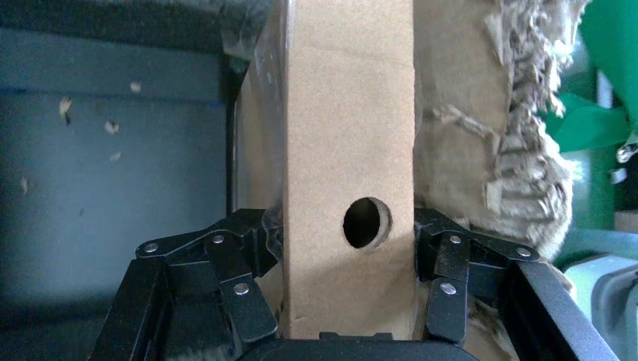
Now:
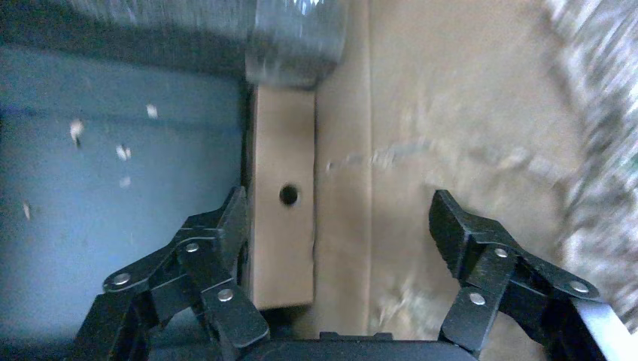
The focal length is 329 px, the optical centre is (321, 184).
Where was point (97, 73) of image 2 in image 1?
[80, 51]
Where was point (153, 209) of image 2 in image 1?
[143, 181]
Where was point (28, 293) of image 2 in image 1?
[33, 260]
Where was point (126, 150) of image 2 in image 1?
[114, 126]
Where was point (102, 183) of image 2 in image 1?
[93, 158]
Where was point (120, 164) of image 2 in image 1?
[109, 139]
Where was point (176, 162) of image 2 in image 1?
[162, 137]
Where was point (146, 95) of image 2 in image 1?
[128, 71]
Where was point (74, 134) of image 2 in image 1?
[63, 112]
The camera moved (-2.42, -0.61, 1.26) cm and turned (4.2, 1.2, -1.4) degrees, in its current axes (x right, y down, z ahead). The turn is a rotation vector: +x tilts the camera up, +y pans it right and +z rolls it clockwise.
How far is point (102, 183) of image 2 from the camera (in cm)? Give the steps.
Match in image 1: (93, 158)
Lens distortion: small
Corrected for the turn = (93, 158) rotated by (-4.2, -1.2, 1.4) degrees = (84, 176)
Disparity in x = 84 - 102 = -18 px
Pixels from centre = 84 - 321 = -237 px
Depth = (focal length * move right - pixels from centre * move ahead) / disparity = (329 * (-2.42) - (-237) * 1.26) / (-18) = (-796.18 - (-298.62)) / (-18) = -497.56 / (-18) = 27.6 cm
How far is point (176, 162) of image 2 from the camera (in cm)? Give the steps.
Match in image 1: (162, 137)
Lens distortion: small
Corrected for the turn = (162, 137) rotated by (-4.2, -1.2, 1.4) degrees = (156, 157)
Disparity in x = 156 - 176 = -20 px
Pixels from centre = 156 - 321 = -165 px
Depth = (focal length * move right - pixels from centre * move ahead) / disparity = (329 * (-2.42) - (-165) * 1.26) / (-20) = (-796.18 - (-207.9)) / (-20) = -588.28 / (-20) = 29.4 cm
